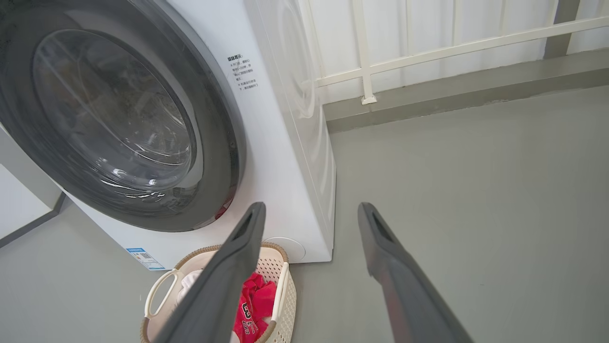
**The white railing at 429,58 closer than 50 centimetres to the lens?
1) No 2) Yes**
1

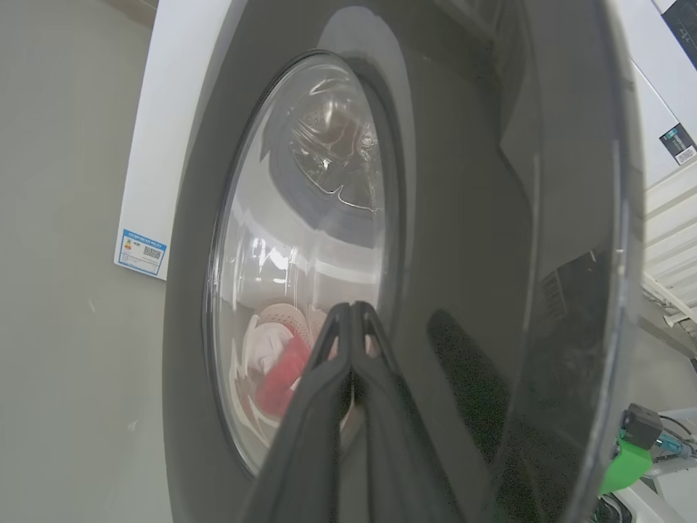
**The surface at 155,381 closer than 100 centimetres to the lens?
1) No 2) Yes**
2

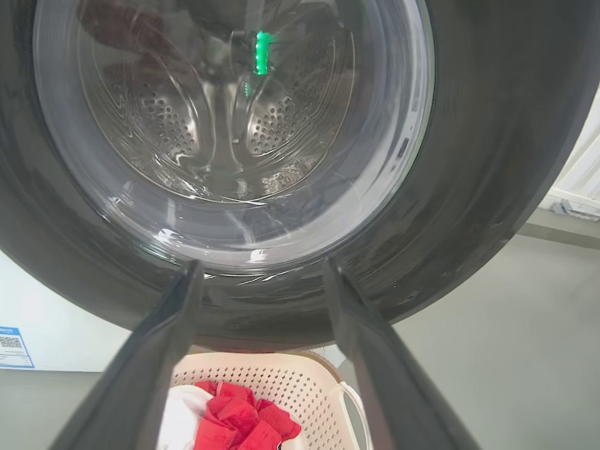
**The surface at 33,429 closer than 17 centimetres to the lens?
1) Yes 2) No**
2

